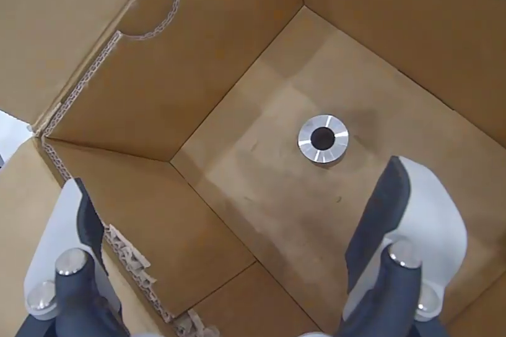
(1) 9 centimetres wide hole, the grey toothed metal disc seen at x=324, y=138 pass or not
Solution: Yes
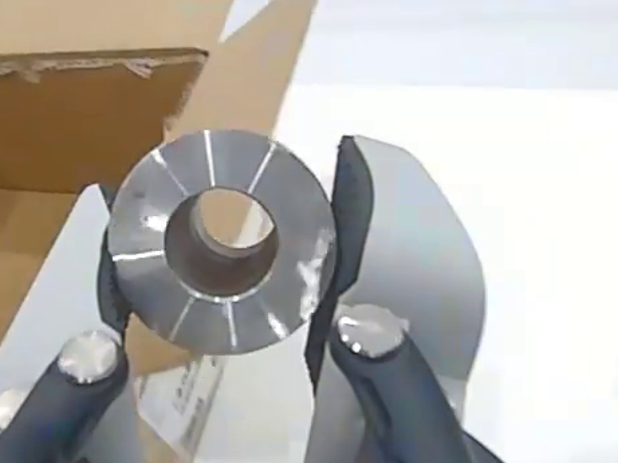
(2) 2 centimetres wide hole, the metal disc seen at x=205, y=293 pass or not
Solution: No
